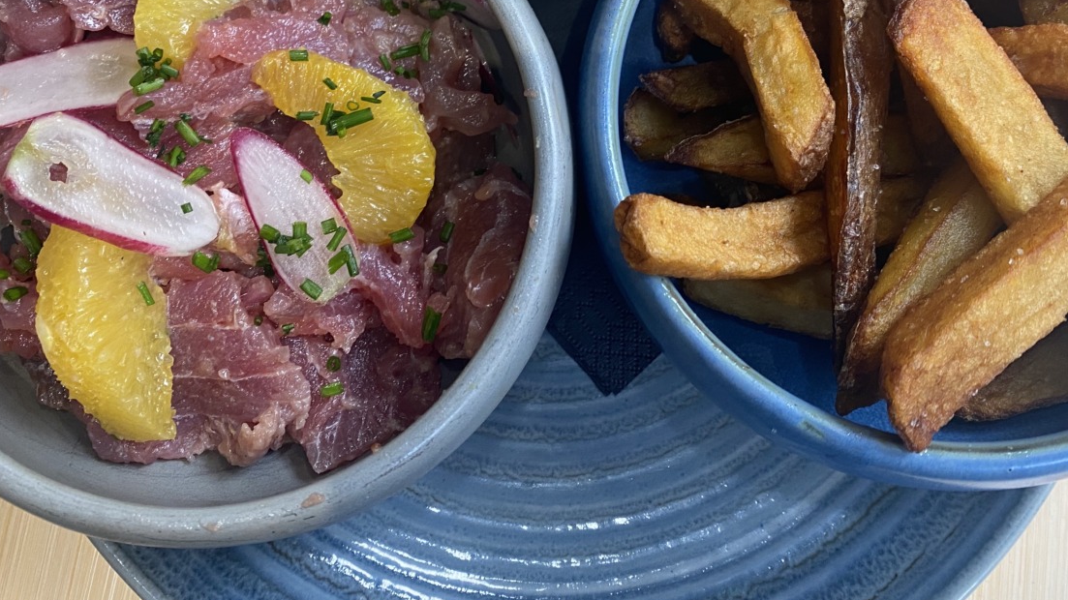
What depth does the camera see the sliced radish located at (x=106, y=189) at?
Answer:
Approx. 279mm.
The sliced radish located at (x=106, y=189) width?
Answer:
Approx. 19mm.
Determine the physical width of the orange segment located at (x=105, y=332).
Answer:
Approx. 25mm.
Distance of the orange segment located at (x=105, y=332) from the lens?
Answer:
Approx. 277mm.
